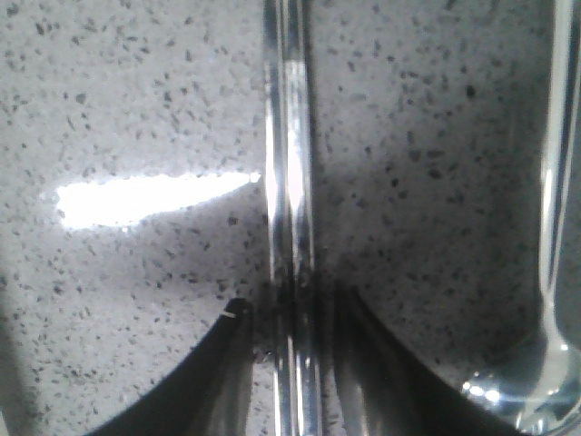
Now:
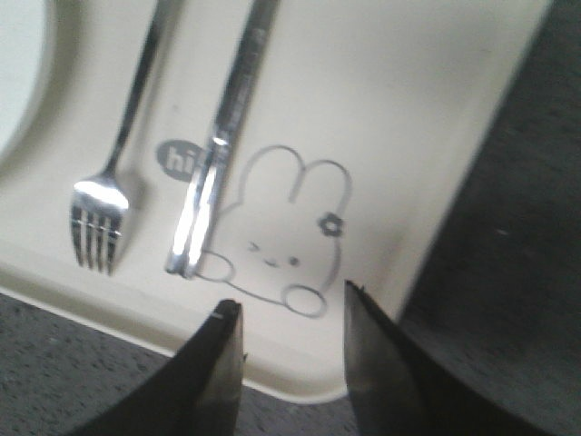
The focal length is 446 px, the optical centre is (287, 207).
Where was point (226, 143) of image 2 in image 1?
out of view
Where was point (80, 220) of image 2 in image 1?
out of view
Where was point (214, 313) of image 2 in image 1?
on the gripper
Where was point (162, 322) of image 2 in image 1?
out of view
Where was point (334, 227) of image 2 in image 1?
out of view
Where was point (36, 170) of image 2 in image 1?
out of view
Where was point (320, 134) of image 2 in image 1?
out of view
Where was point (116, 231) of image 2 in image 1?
out of view
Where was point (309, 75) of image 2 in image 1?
out of view
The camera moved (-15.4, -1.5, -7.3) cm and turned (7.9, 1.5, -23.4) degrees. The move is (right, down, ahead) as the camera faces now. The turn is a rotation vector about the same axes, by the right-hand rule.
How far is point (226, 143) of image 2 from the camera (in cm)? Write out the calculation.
In image 1: out of view, so can't triangulate
Estimated depth ≈ 19.9 cm
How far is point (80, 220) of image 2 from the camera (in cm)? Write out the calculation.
In image 1: out of view, so can't triangulate
Estimated depth ≈ 19.9 cm
